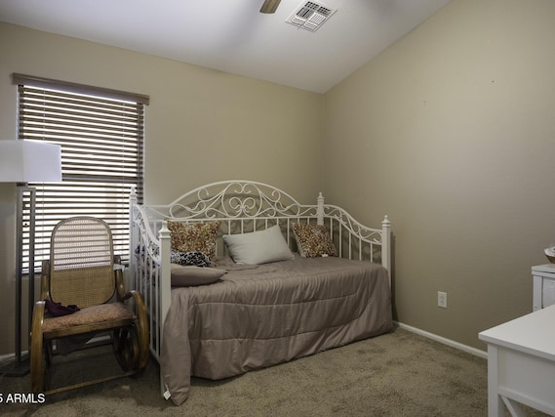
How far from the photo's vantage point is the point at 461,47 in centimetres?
252

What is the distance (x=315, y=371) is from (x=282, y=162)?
207 centimetres

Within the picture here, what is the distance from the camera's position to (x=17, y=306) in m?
2.19

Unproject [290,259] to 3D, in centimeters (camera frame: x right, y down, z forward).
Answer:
(11, 45, 307)

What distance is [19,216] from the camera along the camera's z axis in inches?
89.2

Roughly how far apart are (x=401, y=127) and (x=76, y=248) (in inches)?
106

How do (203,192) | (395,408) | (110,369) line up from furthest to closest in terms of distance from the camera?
(203,192) > (110,369) > (395,408)

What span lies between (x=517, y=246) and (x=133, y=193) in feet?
9.06

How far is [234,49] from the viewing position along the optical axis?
295 centimetres

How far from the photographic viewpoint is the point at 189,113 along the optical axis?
3083mm

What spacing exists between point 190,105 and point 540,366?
2.97 meters

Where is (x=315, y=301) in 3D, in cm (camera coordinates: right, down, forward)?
(27, 66, 246)

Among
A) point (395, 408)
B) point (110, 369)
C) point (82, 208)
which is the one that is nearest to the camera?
point (395, 408)

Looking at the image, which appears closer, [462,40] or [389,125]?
[462,40]

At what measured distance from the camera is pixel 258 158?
3.46m

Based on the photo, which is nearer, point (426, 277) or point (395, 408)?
point (395, 408)

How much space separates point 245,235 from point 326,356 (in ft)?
3.89

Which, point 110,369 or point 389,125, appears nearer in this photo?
point 110,369

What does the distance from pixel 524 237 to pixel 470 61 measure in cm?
130

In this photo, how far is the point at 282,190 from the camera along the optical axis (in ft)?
11.7

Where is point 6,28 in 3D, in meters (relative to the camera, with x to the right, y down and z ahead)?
(-1.82, -1.21, 2.39)

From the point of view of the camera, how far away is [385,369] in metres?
2.21

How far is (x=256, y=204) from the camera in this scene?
343cm
